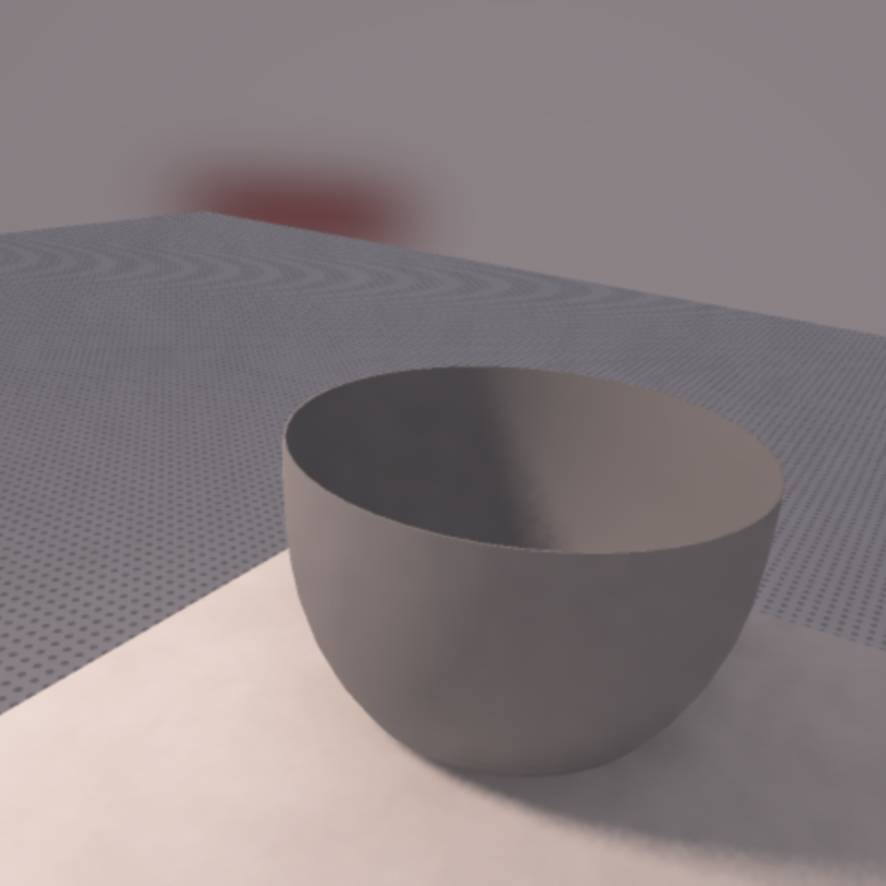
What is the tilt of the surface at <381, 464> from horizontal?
83 degrees

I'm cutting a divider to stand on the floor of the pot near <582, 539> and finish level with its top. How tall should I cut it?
14.0 cm

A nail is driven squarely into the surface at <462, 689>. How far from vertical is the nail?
79 degrees

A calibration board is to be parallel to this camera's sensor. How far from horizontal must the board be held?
69 degrees

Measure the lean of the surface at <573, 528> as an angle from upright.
22 degrees

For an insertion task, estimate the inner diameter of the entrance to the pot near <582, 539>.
25.4 cm

